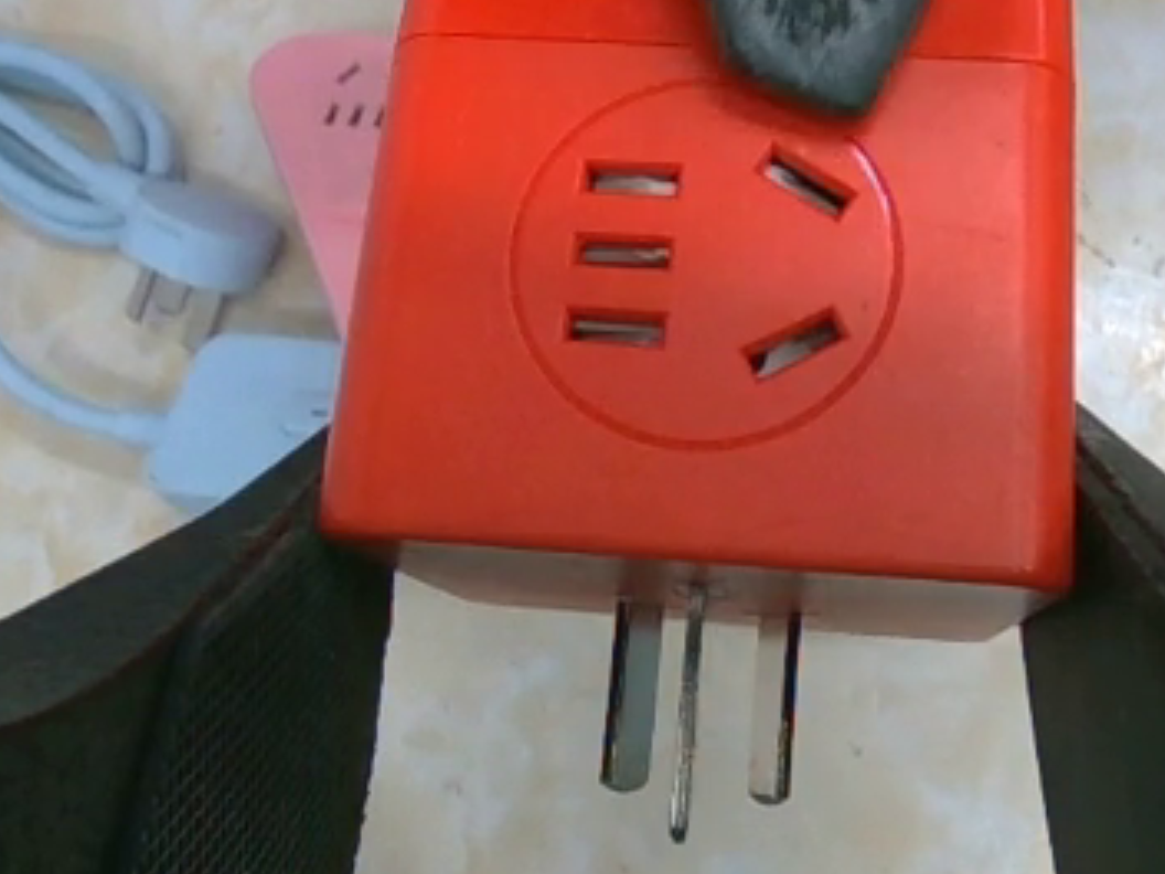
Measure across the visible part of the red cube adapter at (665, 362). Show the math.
Actual size ≈ 5.7 cm
Opposite edges: (349, 349), (1070, 380)
Size in the image = √((1070 - 349)² + (380 - 349)²) = 722 px
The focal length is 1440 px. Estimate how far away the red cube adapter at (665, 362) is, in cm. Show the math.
Distance = focal length × actual size / size in the image = 1440 × 5.7 / 722 = 11.4 cm
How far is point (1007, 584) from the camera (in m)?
0.106
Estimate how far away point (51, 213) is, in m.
0.376
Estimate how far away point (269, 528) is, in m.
0.104
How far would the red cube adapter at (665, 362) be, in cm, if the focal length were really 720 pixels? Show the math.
Distance = focal length × actual size / size in the image = 720 × 5.7 / 722 = 5.7 cm
